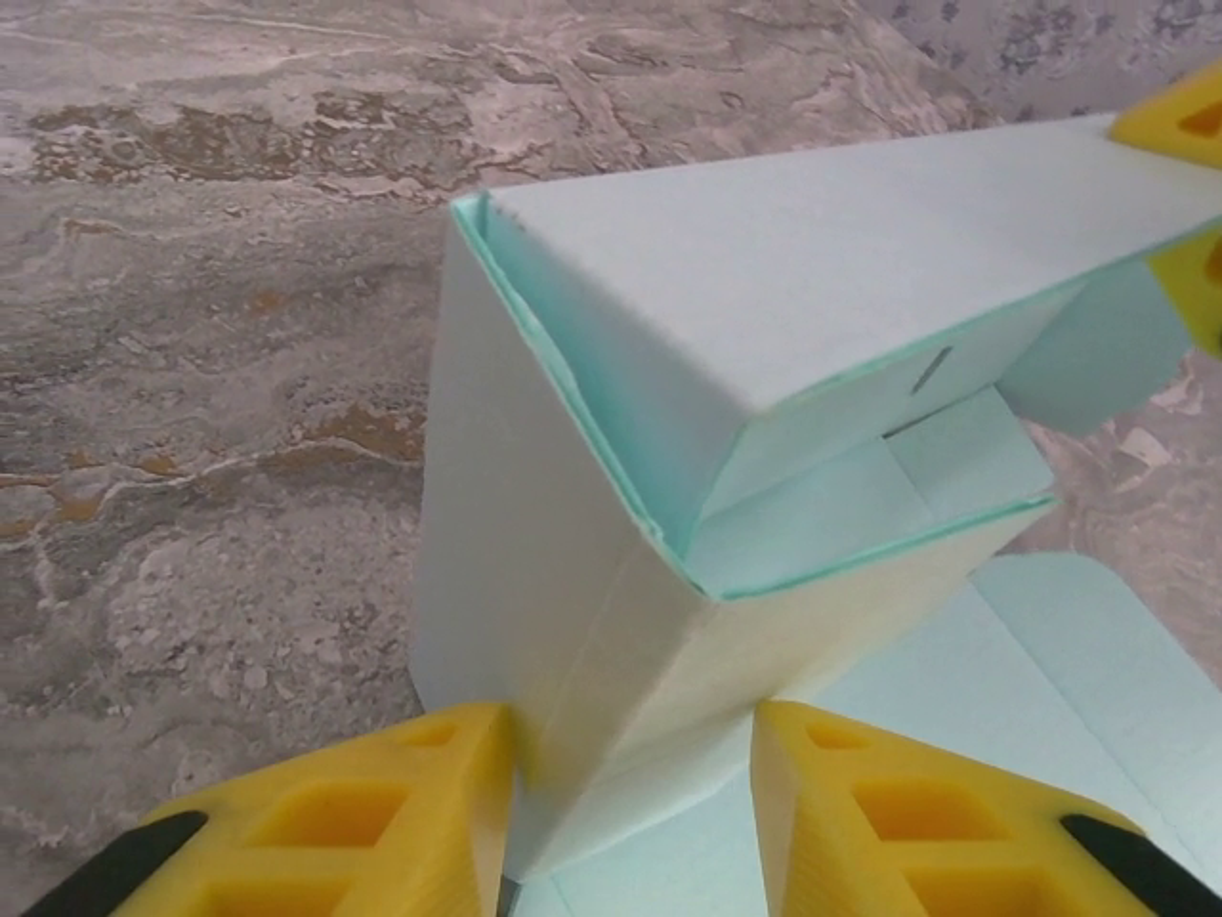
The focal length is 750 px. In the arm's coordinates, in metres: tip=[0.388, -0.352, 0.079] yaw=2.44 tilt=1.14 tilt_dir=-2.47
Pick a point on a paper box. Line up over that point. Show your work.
Paper box: at (728, 444)
Going straight down, the gripper lands at: (630, 741)
Error right in the image ≈ -0.012 m, ignoring height (the point only appears right of the landing spot because of the viewpoint)
Error up in the image ≈ 0.008 m
Image right, in the arm's axes = (cos(yaw), sin(yaw)) = (cos(2.44), sin(2.44)) = (-0.764, 0.645)
Image up, in the arm's axes = (-sin(yaw), cos(yaw)) = (-0.645, -0.764)
Move = error right · image right + error up · image up = -0.012 · (-0.764, 0.645) + 0.008 · (-0.645, -0.764) = (0.004, -0.014) m
Target = tip + move = (0.388, -0.352) + (0.004, -0.014) = (0.392, -0.366) m
Distance to move = √(0.004² + (-0.014)²) = 0.015 m
Already lined up (within 0.02 m)? 0.015 < 0.02, so yes
